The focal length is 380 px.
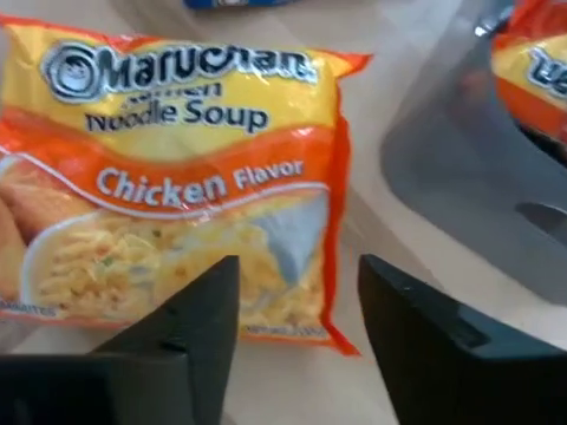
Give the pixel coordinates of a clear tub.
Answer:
(510, 177)

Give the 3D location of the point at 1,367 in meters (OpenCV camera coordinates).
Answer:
(-0.025, 0.014, 0.034)

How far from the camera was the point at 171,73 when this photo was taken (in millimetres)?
133

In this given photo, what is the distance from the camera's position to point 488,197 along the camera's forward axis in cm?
16.1

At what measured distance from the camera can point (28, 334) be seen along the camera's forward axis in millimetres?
138

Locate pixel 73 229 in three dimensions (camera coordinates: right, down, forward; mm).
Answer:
(-67, 5, 120)

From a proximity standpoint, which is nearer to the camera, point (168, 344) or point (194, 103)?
point (168, 344)

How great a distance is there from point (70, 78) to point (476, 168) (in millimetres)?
157

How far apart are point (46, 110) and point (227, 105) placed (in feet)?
0.210

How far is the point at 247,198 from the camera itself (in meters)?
0.123

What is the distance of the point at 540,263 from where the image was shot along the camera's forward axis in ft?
0.559

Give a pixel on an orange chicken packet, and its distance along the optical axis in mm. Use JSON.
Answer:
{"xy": [157, 177], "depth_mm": 124}

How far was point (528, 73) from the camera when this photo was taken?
164 millimetres

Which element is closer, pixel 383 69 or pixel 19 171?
pixel 19 171

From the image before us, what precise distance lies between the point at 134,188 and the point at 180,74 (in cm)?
4.3

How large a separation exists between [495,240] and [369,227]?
0.056 metres

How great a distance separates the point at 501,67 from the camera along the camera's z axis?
168mm

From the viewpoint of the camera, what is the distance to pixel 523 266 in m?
0.172
